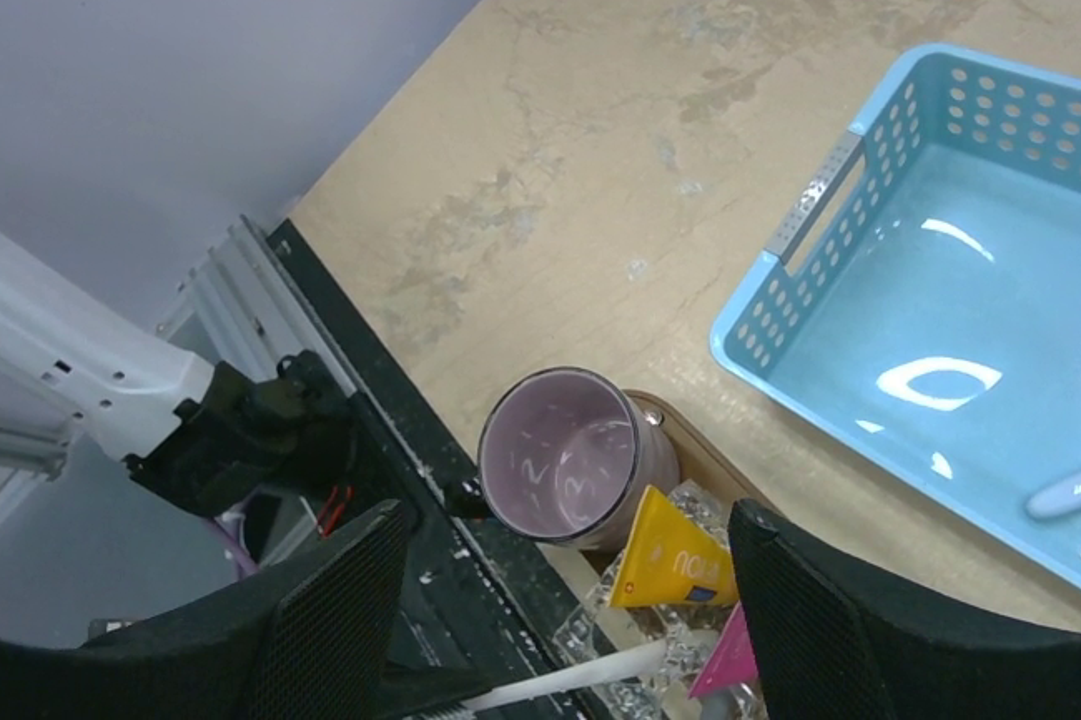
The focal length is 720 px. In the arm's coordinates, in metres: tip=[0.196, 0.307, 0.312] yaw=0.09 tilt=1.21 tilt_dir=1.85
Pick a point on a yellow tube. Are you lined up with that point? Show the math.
Yellow tube: at (677, 566)
Going straight down, the gripper lands at: (804, 600)
Error right in the picture ~ -0.027 m
Error up in the picture ~ 0.005 m
Picture right, in the arm's axes = (cos(yaw), sin(yaw)) = (cos(0.09), sin(0.09)) = (0.996, 0.090)
Picture up, in the arm's axes = (-sin(yaw), cos(yaw)) = (-0.090, 0.996)
Move = error right * picture right + error up * picture up = -0.027 * (0.996, 0.090) + 0.005 * (-0.090, 0.996) = (-0.027, 0.003) m
New position = tip + move = (0.196, 0.307) + (-0.027, 0.003) = (0.169, 0.310) m
Distance to move = sqrt((-0.027)**2 + 0.003**2) = 0.027 m
Lined up (within 0.02 m)? 0.027 >= 0.02, so no
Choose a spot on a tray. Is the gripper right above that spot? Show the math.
Tray: at (1010, 325)
Going straight down, the gripper lands at: (804, 600)
Error right in the picture ~ 0.131 m
Error up in the picture ~ 0.138 m
Picture right, in the arm's axes = (cos(yaw), sin(yaw)) = (cos(0.09), sin(0.09)) = (0.996, 0.090)
Picture up, in the arm's axes = (-sin(yaw), cos(yaw)) = (-0.090, 0.996)
Move = error right * picture right + error up * picture up = 0.131 * (0.996, 0.090) + 0.138 * (-0.090, 0.996) = (0.118, 0.149) m
New position = tip + move = (0.196, 0.307) + (0.118, 0.149) = (0.314, 0.456) m
Distance to move = sqrt(0.118**2 + 0.149**2) = 0.190 m
Lined up (within 0.02 m)? 0.190 >= 0.02, so no
